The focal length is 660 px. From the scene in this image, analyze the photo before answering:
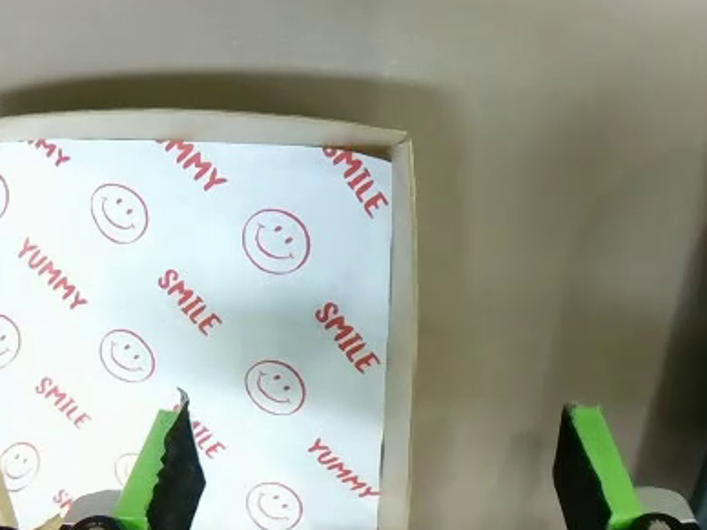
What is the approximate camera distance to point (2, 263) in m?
0.179

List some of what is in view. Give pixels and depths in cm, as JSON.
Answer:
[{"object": "empty box", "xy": [172, 317], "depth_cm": 17.4}]

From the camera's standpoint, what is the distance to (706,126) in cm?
13.3

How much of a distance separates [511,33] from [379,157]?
40mm

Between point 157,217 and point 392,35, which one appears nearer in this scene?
point 392,35

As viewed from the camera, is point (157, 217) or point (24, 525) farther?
point (24, 525)

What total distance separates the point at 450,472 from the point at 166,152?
11.5cm

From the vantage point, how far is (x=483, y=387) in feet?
0.551

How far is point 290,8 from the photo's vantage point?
14.0cm

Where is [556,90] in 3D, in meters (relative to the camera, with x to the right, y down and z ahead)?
(0.044, -0.038, 0.136)

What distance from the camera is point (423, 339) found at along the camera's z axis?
0.166m

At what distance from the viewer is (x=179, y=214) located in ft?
0.532

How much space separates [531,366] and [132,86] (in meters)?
0.123

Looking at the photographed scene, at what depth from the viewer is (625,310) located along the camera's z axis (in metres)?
0.153

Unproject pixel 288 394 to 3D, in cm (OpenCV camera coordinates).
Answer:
(-1.8, 3.5, 17.6)

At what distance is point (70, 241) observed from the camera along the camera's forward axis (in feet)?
0.566

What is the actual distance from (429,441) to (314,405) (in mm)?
33

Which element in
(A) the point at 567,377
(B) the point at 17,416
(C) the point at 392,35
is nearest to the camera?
(C) the point at 392,35
